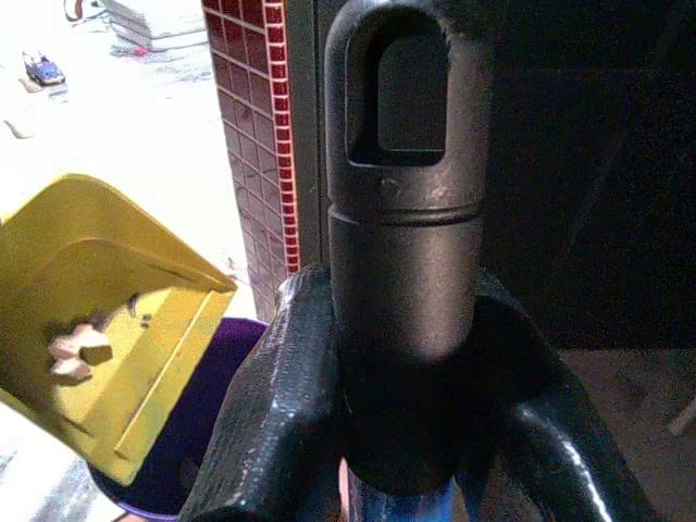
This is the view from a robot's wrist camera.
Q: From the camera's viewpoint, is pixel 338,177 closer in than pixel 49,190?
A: Yep.
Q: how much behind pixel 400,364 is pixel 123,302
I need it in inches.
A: 19.2
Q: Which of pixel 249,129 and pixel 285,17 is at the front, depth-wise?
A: pixel 285,17
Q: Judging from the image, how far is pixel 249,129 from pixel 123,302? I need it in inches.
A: 10.5
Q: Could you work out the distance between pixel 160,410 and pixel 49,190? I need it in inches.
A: 10.4
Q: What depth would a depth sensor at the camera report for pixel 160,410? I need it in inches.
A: 19.6
